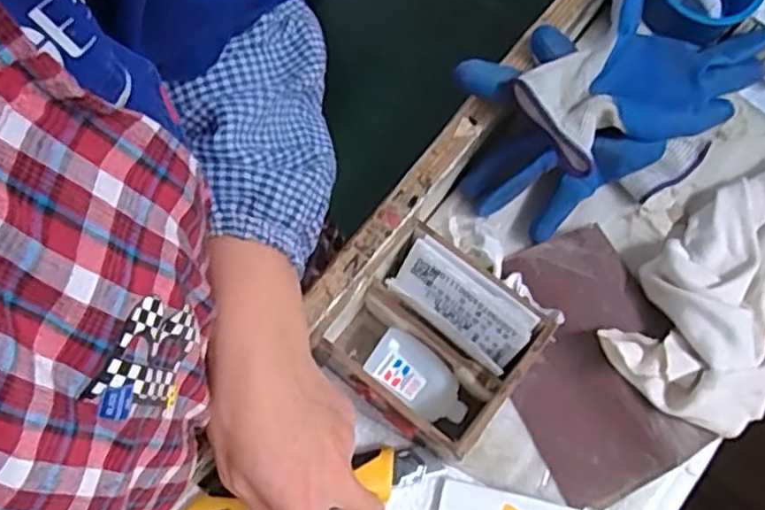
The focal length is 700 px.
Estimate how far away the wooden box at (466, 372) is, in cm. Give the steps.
Edges: (354, 287), (509, 396)
Actual size ~ 11.5 cm
Size in pixels = sqrt((509 - 354)**2 + (396 - 287)**2) = 189 px
Depth = focal length * actual size / size in pixels = 700 * 11.5 / 189 = 42.6 cm
